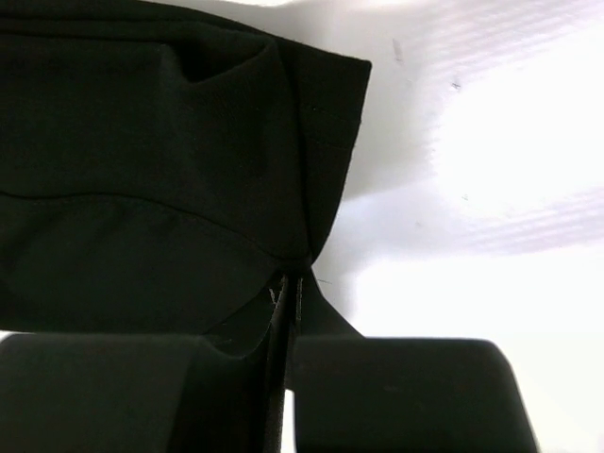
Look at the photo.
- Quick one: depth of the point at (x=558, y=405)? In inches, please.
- around 9.0 inches
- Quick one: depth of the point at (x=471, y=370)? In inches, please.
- around 1.3 inches
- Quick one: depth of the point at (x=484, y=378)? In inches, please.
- around 1.2 inches
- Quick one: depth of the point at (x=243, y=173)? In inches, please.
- around 5.4 inches
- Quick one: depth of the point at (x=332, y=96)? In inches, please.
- around 4.9 inches
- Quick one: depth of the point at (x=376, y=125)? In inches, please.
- around 5.4 inches
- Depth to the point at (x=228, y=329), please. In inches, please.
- around 3.3 inches
